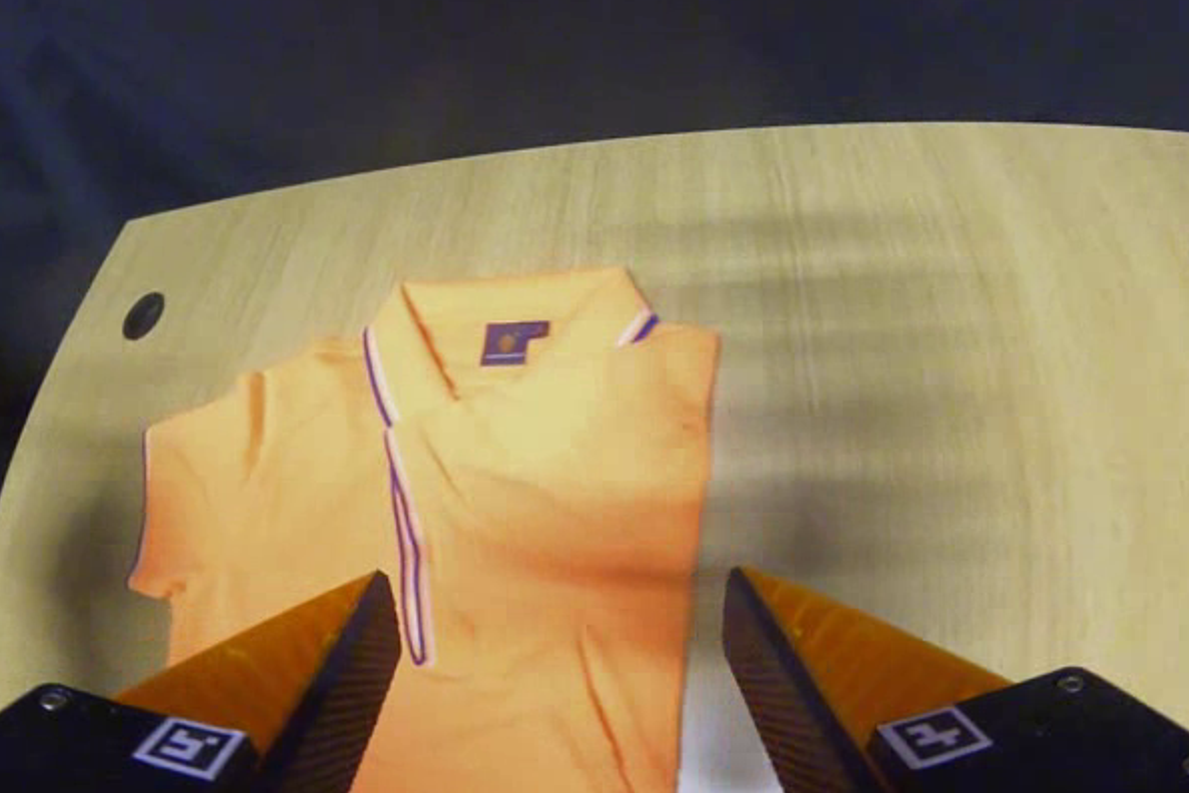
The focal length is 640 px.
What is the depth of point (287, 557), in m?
0.324
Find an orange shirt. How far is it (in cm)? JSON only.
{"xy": [463, 451], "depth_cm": 33.2}
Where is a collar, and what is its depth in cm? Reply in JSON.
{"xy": [427, 337], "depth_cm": 38.9}
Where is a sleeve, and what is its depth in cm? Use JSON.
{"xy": [205, 441], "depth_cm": 39.4}
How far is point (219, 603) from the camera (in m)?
0.316
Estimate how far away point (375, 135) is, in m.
0.476
